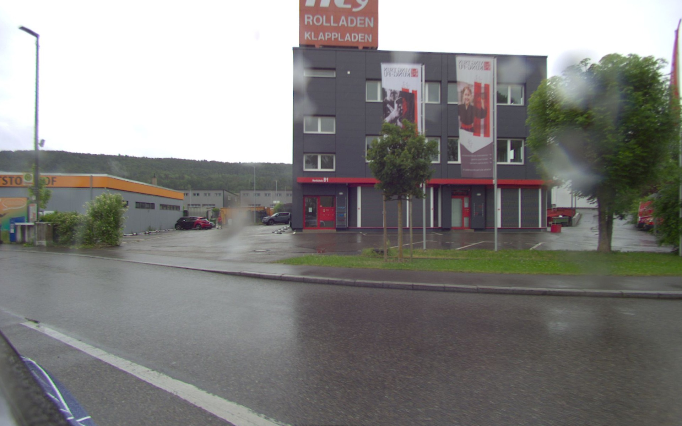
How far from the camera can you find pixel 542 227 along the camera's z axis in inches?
957

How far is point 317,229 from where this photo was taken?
28.2 meters

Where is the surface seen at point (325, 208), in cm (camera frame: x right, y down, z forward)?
(-78, -26, 2678)

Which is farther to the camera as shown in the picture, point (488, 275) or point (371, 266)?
point (371, 266)

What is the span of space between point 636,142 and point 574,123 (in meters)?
2.13

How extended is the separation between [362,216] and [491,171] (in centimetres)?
1199

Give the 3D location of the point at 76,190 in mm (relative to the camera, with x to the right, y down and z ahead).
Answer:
(-19985, -1581, 27281)

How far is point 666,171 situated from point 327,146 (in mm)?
17236

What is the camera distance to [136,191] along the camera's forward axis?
3280 centimetres

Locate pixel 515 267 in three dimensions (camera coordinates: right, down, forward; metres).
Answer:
(4.47, 1.34, 8.80)

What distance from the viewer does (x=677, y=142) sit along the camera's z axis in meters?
10.0

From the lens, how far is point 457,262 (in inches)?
393

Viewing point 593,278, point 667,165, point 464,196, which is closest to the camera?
point 593,278

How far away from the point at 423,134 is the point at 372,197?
13.8 m

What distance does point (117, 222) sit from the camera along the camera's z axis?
55.2 feet

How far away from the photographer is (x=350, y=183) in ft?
75.6

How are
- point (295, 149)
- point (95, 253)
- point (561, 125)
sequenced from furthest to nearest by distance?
point (295, 149) > point (95, 253) > point (561, 125)

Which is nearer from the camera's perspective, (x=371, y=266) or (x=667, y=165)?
(x=371, y=266)

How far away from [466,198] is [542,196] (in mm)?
5100

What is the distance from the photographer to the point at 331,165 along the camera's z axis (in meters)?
26.1

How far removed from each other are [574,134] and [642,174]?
7.36 ft

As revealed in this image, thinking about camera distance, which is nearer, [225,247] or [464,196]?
[225,247]

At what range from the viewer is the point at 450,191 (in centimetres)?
2441
